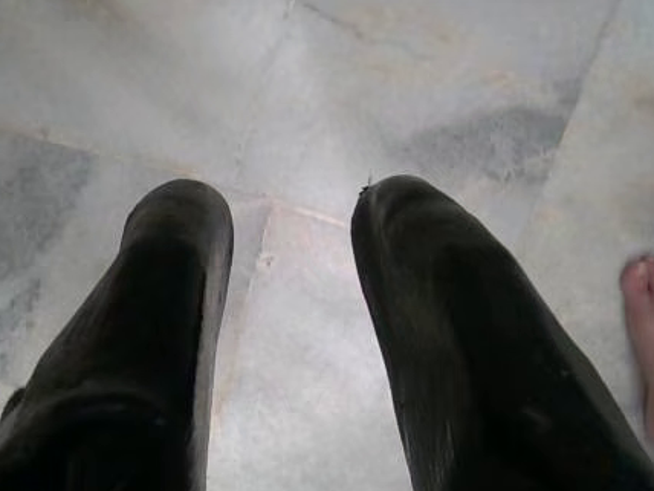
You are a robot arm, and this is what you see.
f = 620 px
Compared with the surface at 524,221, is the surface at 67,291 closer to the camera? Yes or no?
yes
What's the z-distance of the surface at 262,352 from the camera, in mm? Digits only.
655
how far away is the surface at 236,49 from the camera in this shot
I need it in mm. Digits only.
621
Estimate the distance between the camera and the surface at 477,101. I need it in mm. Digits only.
676
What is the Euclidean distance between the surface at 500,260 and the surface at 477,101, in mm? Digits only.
632
